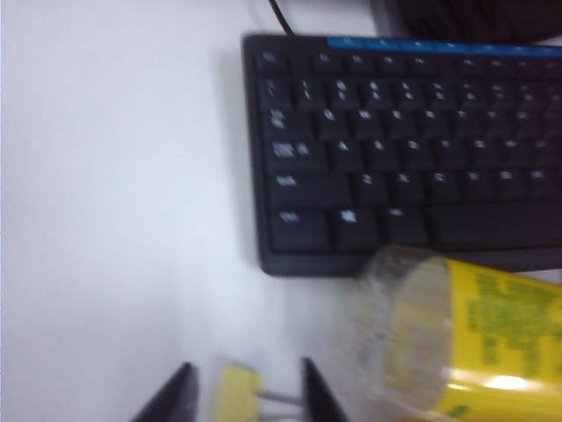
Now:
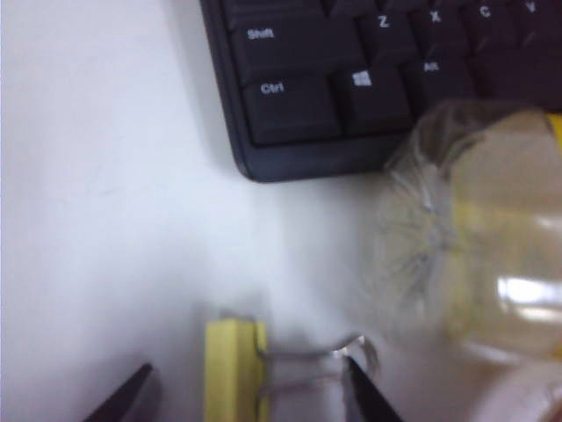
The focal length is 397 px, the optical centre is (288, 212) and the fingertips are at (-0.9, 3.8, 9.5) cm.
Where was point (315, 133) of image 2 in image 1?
[313, 248]
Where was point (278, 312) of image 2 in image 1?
[272, 368]
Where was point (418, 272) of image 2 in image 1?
[367, 350]
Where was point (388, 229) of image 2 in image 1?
[355, 318]
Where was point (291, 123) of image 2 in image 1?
[298, 240]
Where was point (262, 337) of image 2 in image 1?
[259, 383]
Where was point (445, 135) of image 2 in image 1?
[385, 267]
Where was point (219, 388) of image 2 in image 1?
[226, 412]
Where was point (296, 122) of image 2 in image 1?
[301, 239]
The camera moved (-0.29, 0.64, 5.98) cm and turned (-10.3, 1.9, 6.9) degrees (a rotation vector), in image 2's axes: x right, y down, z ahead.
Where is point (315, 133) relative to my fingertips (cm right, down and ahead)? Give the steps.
In image 1: (313, 248)
Lens distortion: small
Without the rotation = (313, 248) rotated by (10.3, -1.9, -6.9) degrees = (300, 174)
Parallax in y = 174 - 133 = 41 px
Pixels from centre = 174 - 212 = -38 px
Depth = (focal length · move down - pixels from centre · move ahead) / parallax = (397 · 0.64 - (-38) · 5.98) / 41 = (254.08 - (-227.24)) / 41 = 481.32 / 41 = 11.7 cm
Right of the camera = (x - centre x) · depth / focal length = (315 - 288) · 11.7 / 397 = 0.8 cm
Down from the camera = (y - centre y) · depth / focal length = (133 - 212) · 11.7 / 397 = -2.3 cm
Offset = (right, down, depth) - fingertips = (0.8, -2.3, 11.7) - (-0.9, 3.8, 9.5) = (1.7, -6.1, 2.2) cm
Between the fingers? no
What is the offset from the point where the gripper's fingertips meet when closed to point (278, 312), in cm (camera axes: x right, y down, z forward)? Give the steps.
In image 1: (272, 368)
Lens distortion: small
Without the rotation = (272, 368) rotated by (10.3, -1.9, -6.9) degrees = (274, 292)
Parallax in y = 292 - 312 = -20 px
Pixels from centre = 292 - 212 = 80 px
Depth = (focal length · move down - pixels from centre · move ahead) / parallax = (397 · 0.64 - 80 · 5.98) / (-20) = (254.08 - 478.4) / (-20) = -224.32 / (-20) = 11.2 cm
Right of the camera = (x - centre x) · depth / focal length = (278 - 288) · 11.2 / 397 = -0.3 cm
Down from the camera = (y - centre y) · depth / focal length = (312 - 212) · 11.2 / 397 = 2.8 cm
Offset = (right, down, depth) - fingertips = (-0.3, 2.8, 11.2) - (-0.9, 3.8, 9.5) = (0.6, -1.0, 1.7) cm
Between the fingers? no
